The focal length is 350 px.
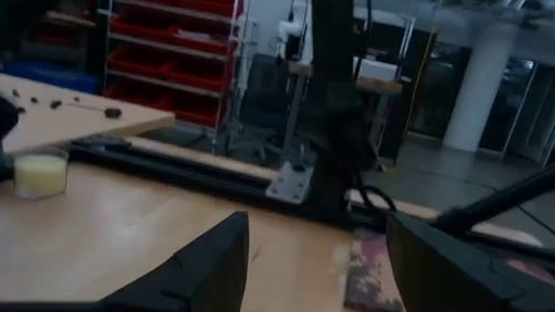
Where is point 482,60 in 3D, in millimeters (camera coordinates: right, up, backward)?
(2616, 1218, -4438)

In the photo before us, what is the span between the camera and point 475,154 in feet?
14.976

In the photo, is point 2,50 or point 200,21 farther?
point 200,21

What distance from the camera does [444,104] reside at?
4.613 metres

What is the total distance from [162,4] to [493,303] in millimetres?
3203

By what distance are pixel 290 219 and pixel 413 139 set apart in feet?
15.225

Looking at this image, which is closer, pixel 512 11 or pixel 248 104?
pixel 248 104

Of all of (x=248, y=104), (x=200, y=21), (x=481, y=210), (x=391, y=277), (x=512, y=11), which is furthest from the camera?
(x=512, y=11)

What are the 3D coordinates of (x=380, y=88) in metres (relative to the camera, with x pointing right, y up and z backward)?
(0.646, 0.420, -2.200)

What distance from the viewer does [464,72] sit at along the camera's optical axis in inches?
177.53

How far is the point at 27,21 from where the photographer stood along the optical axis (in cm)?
28.6

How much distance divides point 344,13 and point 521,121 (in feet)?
16.850

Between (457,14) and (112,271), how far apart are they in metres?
5.104

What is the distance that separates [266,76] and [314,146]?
9.311ft

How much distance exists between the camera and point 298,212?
0.461 m

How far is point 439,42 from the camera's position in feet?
14.759

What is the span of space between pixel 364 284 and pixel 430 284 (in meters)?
0.269

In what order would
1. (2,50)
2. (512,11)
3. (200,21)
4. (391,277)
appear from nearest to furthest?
(2,50) → (391,277) → (200,21) → (512,11)

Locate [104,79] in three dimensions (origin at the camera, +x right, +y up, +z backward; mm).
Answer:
(-1499, 659, -3084)

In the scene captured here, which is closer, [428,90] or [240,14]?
[240,14]

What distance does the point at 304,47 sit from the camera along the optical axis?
2322 millimetres

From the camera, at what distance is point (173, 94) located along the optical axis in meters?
3.119

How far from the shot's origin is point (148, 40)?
9.649ft
